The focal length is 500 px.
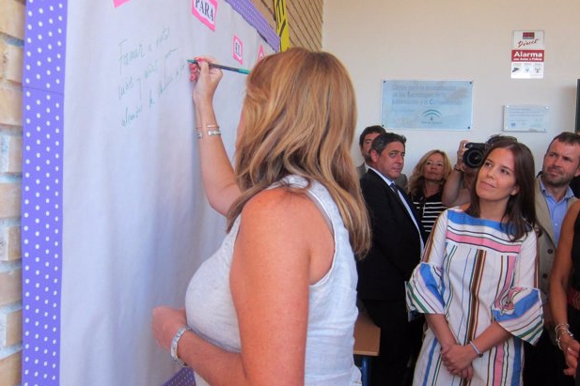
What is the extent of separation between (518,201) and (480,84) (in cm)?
283

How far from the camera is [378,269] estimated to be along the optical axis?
2.50m

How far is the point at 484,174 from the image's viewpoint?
202cm

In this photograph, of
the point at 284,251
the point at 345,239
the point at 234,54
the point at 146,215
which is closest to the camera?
the point at 284,251

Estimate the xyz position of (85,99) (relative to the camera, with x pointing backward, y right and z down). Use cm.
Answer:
(-83, -34, -16)

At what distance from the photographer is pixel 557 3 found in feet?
14.5

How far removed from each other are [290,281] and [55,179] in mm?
386

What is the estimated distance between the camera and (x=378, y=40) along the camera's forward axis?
458 cm

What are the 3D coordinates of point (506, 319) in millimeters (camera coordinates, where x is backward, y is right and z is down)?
(-1833, 784, 460)

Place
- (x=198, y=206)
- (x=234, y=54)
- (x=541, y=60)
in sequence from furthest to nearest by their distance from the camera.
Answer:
(x=541, y=60) > (x=234, y=54) > (x=198, y=206)

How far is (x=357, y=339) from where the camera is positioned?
7.36ft

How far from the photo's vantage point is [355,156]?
180 inches

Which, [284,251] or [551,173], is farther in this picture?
[551,173]

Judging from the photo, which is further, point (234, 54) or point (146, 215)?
point (234, 54)

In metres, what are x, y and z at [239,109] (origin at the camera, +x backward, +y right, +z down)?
(-1.71, -0.17, -0.28)

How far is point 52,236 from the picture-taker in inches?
29.7

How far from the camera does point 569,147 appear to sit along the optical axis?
8.27 ft

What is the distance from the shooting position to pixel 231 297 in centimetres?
83

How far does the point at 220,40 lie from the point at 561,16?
406cm

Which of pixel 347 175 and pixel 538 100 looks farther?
pixel 538 100

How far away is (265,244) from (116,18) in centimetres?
51

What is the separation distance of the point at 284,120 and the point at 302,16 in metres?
2.74

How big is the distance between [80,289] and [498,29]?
4534 mm
